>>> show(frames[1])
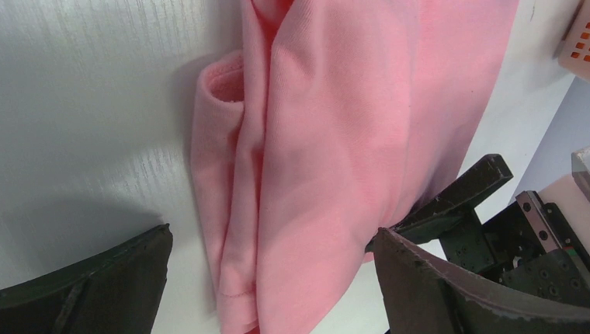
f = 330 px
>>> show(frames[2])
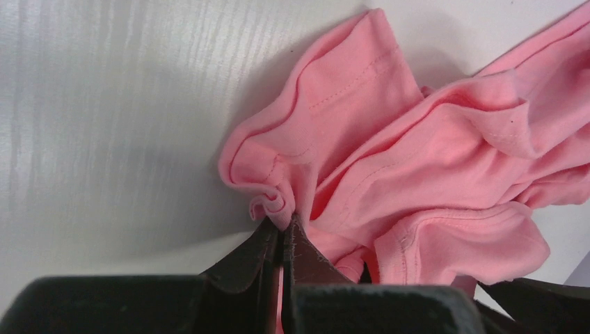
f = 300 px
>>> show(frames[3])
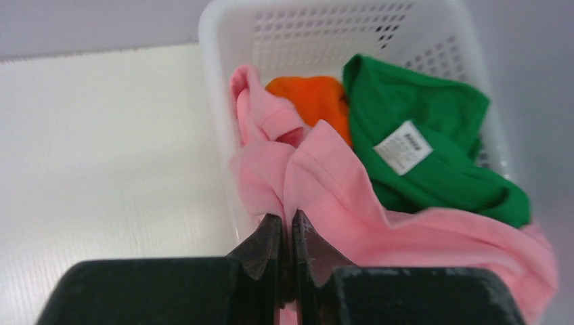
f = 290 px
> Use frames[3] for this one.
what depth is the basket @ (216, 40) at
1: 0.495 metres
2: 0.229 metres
2
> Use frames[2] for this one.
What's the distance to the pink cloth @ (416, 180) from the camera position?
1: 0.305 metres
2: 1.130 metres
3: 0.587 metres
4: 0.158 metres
4
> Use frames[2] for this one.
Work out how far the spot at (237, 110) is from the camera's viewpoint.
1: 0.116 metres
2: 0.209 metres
1
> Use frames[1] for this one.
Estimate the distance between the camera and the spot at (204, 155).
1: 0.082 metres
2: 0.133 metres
2
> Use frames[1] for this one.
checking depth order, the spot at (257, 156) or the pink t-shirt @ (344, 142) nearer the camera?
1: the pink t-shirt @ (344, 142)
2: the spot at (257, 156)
2
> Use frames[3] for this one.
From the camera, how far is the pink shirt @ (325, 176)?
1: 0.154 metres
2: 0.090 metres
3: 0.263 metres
1
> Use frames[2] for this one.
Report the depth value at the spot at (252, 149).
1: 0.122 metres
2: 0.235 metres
1
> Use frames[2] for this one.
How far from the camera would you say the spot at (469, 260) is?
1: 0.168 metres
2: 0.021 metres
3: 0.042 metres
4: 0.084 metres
1
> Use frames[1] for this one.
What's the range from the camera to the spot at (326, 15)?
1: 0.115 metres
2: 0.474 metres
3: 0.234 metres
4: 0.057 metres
1
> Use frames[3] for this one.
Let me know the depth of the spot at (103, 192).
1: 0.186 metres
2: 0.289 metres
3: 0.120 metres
2
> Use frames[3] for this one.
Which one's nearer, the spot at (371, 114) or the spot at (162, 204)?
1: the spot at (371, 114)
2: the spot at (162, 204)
1
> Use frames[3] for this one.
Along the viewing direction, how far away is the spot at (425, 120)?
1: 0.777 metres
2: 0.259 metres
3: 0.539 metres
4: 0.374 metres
2
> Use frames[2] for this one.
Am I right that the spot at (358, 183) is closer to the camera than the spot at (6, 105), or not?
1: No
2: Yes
1
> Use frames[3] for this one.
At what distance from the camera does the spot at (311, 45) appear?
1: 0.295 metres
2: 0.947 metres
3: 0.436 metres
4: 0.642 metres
1
